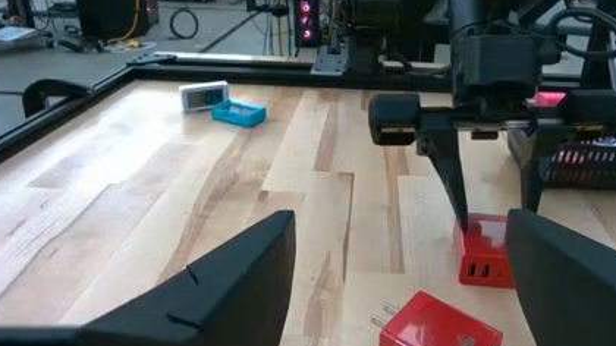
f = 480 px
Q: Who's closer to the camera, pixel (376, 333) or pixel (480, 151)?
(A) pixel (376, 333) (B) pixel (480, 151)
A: A
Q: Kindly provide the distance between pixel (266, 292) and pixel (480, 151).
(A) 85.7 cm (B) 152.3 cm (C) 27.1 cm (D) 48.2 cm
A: D
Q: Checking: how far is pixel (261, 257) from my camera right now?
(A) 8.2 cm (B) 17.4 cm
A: A
